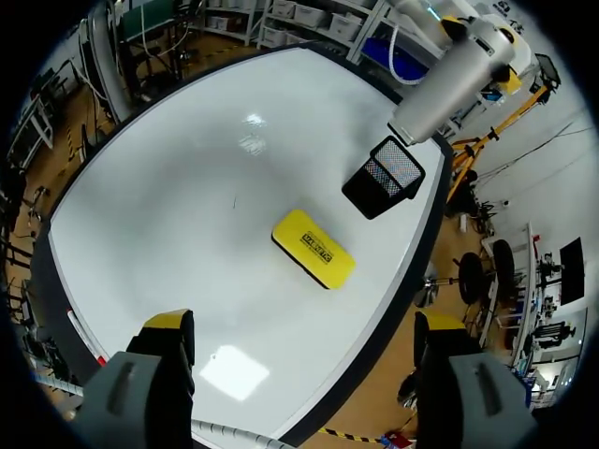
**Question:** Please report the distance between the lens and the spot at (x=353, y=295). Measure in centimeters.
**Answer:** ~26.5 cm

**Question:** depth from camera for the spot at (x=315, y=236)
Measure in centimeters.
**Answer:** ~24.9 cm

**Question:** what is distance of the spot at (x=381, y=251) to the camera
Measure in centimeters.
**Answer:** ~29.9 cm

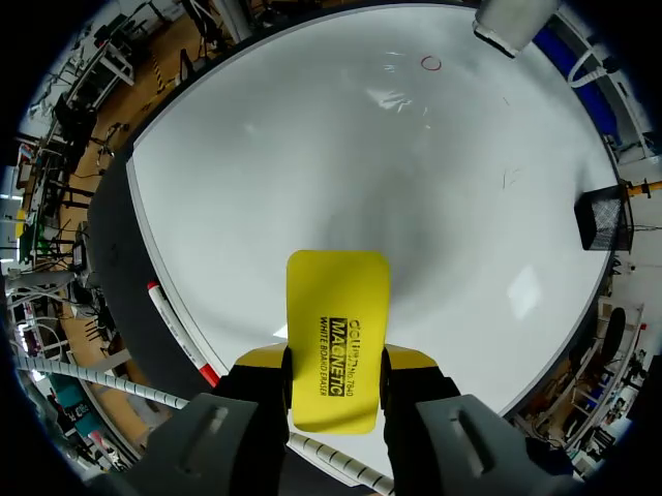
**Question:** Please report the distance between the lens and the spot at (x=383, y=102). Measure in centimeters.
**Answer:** ~16.5 cm

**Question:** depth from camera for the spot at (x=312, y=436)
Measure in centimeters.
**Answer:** ~16.9 cm

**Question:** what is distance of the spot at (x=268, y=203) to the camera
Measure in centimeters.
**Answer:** ~16.8 cm

